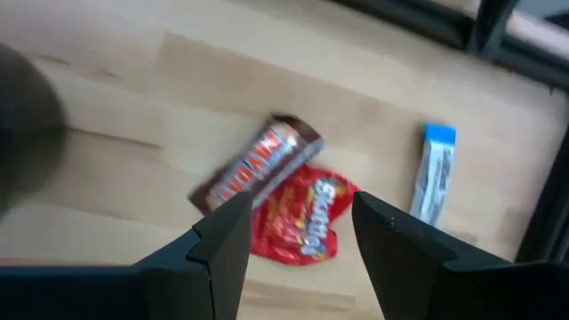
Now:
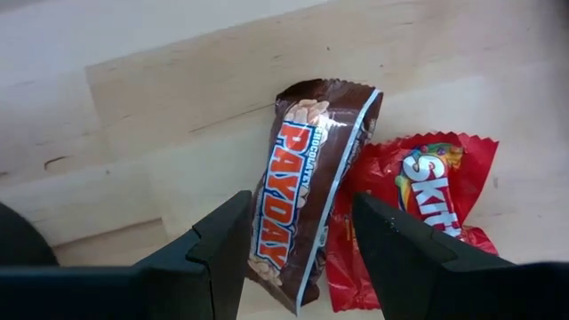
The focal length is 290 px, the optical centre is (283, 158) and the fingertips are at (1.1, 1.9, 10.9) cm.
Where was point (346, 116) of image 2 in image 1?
[302, 143]
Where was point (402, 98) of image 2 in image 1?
[331, 149]
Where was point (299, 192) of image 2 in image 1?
[262, 171]
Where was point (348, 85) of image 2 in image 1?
[309, 128]
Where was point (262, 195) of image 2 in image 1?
[240, 164]
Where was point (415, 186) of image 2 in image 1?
[317, 196]
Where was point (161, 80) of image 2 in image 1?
[209, 67]
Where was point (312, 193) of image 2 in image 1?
[270, 176]
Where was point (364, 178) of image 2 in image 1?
[293, 180]
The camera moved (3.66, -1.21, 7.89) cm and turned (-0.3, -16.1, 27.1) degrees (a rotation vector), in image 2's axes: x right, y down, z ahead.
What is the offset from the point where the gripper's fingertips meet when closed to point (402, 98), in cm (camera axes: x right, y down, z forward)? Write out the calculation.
Match in image 1: (331, 149)
Lens distortion: small
Without the rotation = (331, 149) rotated by (0.3, 16.1, -27.1) degrees = (407, 104)
Disparity in y = 104 - 98 = 6 px, too small to triangulate
Estimated depth ≈ 12.6 cm
Right of the camera = (x - centre x) * depth / focal length = (402 - 283) * 12.6 / 290 = 5.2 cm
Down from the camera = (y - centre y) * depth / focal length = (98 - 158) * 12.6 / 290 = -2.6 cm
Offset = (right, down, depth) - fingertips = (5.2, -2.6, 12.6) - (1.1, 1.9, 10.9) = (4.1, -4.5, 1.7) cm
If I closed now, would that point be between the fingertips? no
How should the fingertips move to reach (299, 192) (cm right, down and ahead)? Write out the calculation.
Match in image 1: (262, 171)
Lens distortion: small
Without the rotation = (262, 171) rotated by (0.3, 16.1, -27.1) degrees = (349, 159)
Disparity in x = 349 - 299 = 50 px
Pixels from centre = 349 - 283 = 66 px
Depth = (focal length * move right - pixels from centre * move ahead) / disparity = (290 * 3.66 - 66 * 7.89) / 50 = (1061.4 - 520.74) / 50 = 540.66 / 50 = 10.8 cm
Right of the camera = (x - centre x) * depth / focal length = (299 - 283) * 10.8 / 290 = 0.6 cm
Down from the camera = (y - centre y) * depth / focal length = (192 - 158) * 10.8 / 290 = 1.3 cm
Offset = (right, down, depth) - fingertips = (0.6, 1.3, 10.8) - (1.1, 1.9, 10.9) = (-0.5, -0.6, -0.1) cm
If I closed now, would that point be between the fingertips? yes
